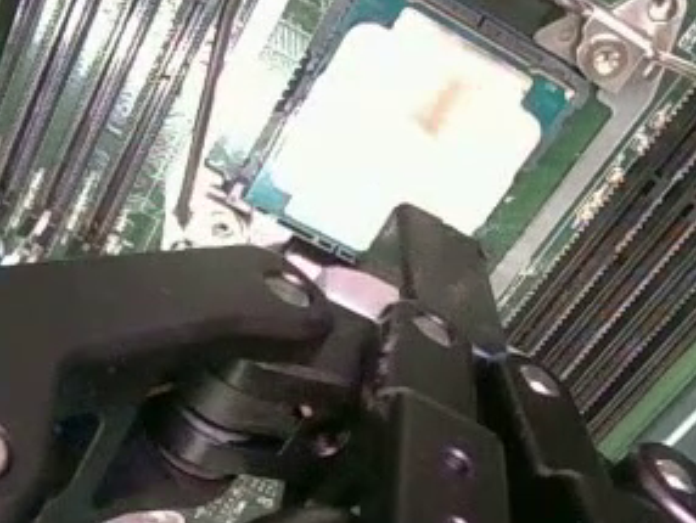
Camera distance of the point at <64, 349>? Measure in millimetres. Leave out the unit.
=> 83
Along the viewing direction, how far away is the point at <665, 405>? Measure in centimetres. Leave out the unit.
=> 23.0
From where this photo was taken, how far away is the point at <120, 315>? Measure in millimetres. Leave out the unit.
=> 92
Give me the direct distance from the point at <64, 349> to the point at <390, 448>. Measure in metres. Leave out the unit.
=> 0.030
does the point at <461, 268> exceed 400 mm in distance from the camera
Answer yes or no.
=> No.
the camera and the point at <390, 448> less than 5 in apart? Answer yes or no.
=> Yes.
